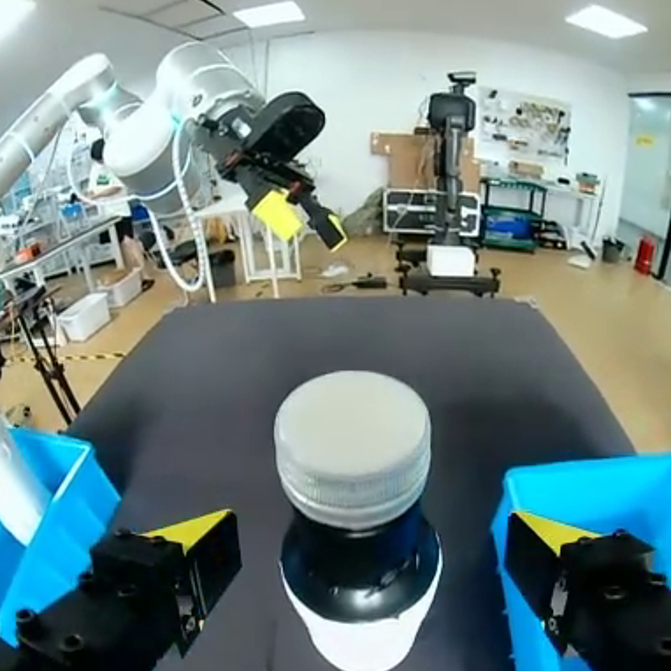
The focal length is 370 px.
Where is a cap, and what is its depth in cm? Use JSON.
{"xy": [352, 432], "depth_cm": 8.7}
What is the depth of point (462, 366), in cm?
46.6
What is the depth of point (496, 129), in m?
3.408
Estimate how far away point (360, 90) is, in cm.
311.9
